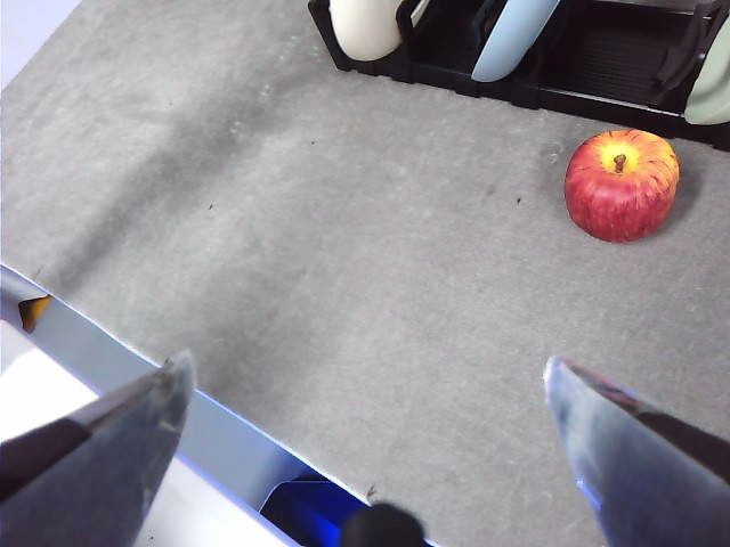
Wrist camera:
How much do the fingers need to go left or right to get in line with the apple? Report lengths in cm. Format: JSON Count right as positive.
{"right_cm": 15.8}
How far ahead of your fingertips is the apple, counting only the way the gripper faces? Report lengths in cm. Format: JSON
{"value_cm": 21.2}
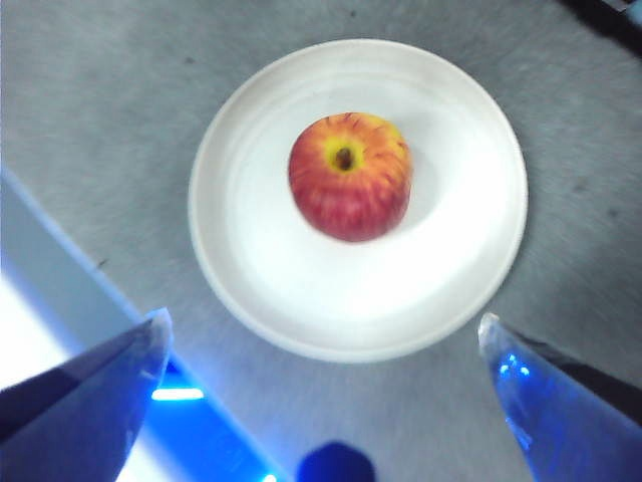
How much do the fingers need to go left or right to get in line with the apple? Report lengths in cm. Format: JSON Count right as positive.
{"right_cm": 1.2}
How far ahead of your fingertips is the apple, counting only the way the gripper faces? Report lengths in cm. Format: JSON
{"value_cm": 11.1}
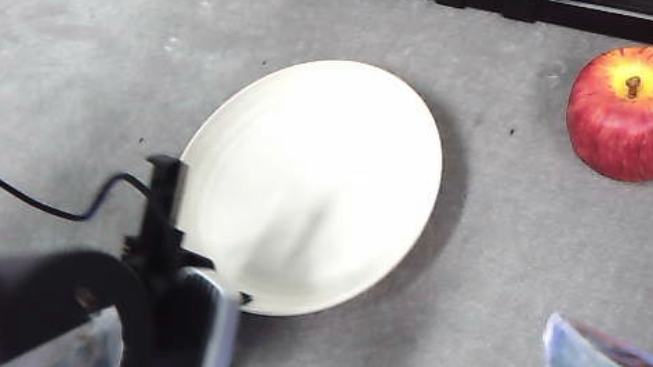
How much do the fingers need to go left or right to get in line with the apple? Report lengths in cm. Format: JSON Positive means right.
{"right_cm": 15.7}
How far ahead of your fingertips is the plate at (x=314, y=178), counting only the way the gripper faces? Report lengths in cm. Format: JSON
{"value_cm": 31.5}
